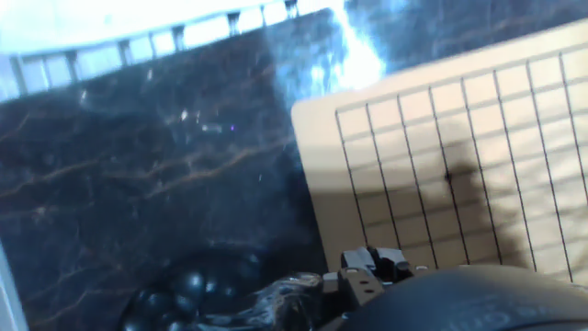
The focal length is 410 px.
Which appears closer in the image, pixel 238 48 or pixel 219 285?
pixel 219 285

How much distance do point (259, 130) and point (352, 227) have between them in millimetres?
105

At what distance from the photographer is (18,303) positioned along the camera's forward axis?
35.0 cm

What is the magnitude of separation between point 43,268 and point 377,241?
0.900 feet

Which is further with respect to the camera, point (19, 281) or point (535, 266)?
point (19, 281)

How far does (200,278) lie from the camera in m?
0.291

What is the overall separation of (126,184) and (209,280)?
11.0cm

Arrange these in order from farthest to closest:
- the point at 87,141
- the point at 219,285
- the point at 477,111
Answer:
1. the point at 87,141
2. the point at 477,111
3. the point at 219,285

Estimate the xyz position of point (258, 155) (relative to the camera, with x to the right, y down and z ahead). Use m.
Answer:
(-0.033, -0.010, 0.325)

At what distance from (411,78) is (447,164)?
7.0 cm

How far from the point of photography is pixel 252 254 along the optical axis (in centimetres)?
33.1

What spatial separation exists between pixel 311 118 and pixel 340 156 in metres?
0.037

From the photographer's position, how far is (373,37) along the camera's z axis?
31.2 cm

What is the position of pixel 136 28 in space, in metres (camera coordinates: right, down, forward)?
(-0.127, -0.109, 0.325)

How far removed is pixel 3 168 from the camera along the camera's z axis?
341mm

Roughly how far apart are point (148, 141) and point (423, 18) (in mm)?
230

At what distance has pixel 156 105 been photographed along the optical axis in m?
0.329

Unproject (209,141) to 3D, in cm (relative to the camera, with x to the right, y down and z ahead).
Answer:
(-7.2, -2.1, 32.8)

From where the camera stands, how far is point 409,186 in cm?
31.8

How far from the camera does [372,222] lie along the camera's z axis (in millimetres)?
322

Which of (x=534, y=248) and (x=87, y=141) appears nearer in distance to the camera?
(x=534, y=248)

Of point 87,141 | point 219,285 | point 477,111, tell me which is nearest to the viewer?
point 219,285

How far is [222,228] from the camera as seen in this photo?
332mm
